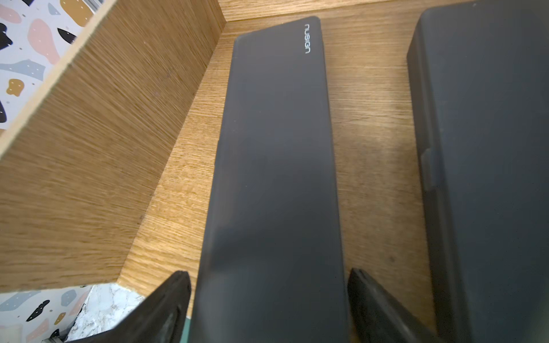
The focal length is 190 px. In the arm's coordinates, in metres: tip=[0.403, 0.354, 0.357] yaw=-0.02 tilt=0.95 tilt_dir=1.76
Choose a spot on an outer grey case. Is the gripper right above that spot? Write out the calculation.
Outer grey case: at (271, 294)
Going straight down, the gripper lands at: (271, 280)
Error right in the picture ≈ 0.004 m
Error up in the picture ≈ -0.004 m
Picture right, in the arm's axes = (cos(yaw), sin(yaw)) = (cos(-0.02), sin(-0.02)) = (1.000, -0.020)
Picture up, in the arm's axes = (-sin(yaw), cos(yaw)) = (0.020, 1.000)
Move = error right * picture right + error up * picture up = 0.004 * (1.000, -0.020) + (-0.004) * (0.020, 1.000) = (0.004, -0.004) m
New position = tip + move = (0.403, 0.354) + (0.004, -0.004) = (0.407, 0.350) m
Length of the move = sqrt(0.004^2 + (-0.004)^2) = 0.006 m
Lined up (within 0.02 m)? 0.006 < 0.02, so yes
